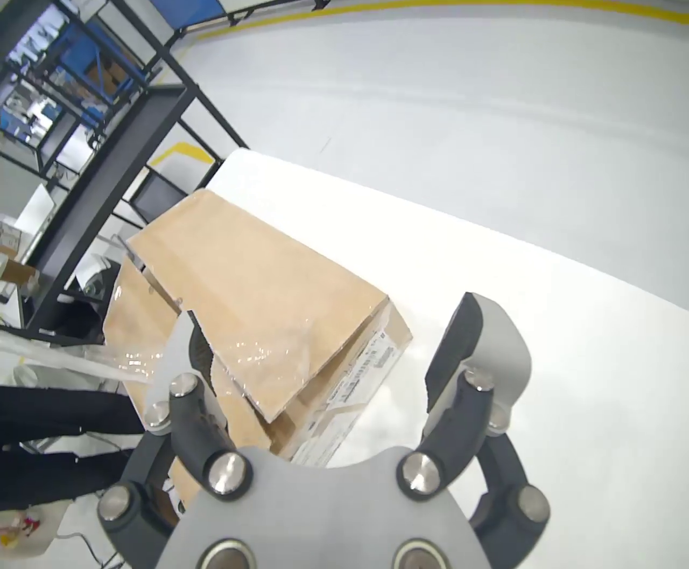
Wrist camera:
Question: Range to the spot at column 512, row 358? Use a full sentence.
Answer: The camera sees the spot at column 512, row 358 at a depth of 0.080 meters.

Question: From where the camera is, is the spot at column 412, row 76 the more distant one compared to the spot at column 248, row 126? (Y/N)
Answer: N

Question: Which object lies further away from the lens, the spot at column 500, row 471 or the spot at column 416, row 347? Use a full sentence.
Answer: For the spot at column 500, row 471 versus the spot at column 416, row 347, the deeper object is the spot at column 416, row 347.

